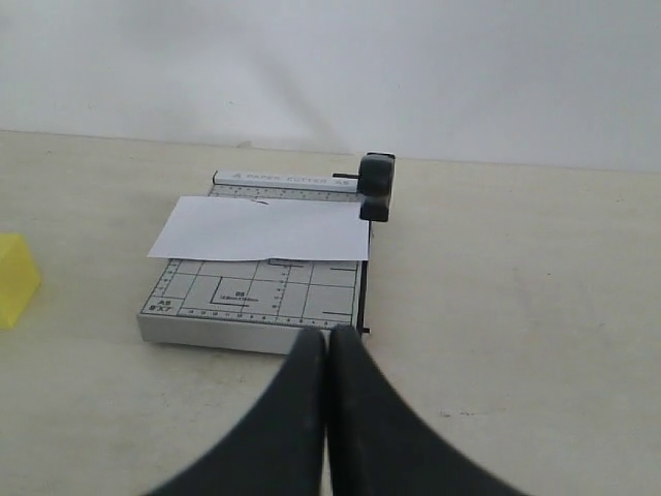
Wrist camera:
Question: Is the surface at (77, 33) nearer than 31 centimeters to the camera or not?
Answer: No

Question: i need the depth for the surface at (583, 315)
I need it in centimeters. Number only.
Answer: 45.7

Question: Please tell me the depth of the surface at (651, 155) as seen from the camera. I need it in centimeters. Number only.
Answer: 64.1

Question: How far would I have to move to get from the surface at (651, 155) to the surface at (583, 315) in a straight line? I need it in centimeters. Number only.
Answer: 30.5

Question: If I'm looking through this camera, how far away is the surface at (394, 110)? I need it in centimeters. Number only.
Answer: 65.3

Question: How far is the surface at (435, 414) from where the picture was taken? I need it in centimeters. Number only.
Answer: 37.9

